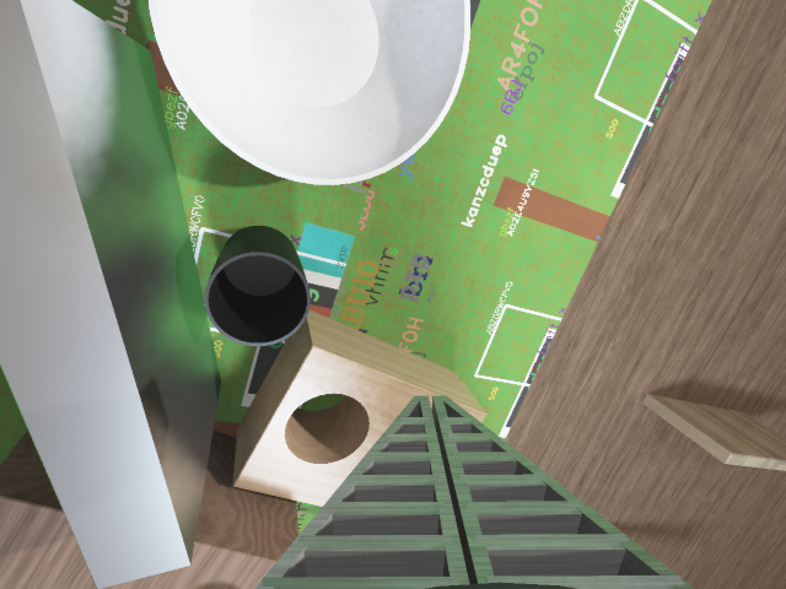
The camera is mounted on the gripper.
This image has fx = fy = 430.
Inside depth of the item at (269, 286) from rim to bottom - 5.2 cm
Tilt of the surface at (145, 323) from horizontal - 90 deg
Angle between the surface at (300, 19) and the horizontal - 0 deg
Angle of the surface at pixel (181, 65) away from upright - 32 deg
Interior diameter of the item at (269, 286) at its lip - 3.8 cm
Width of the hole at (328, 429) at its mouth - 4.2 cm
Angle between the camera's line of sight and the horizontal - 64 deg
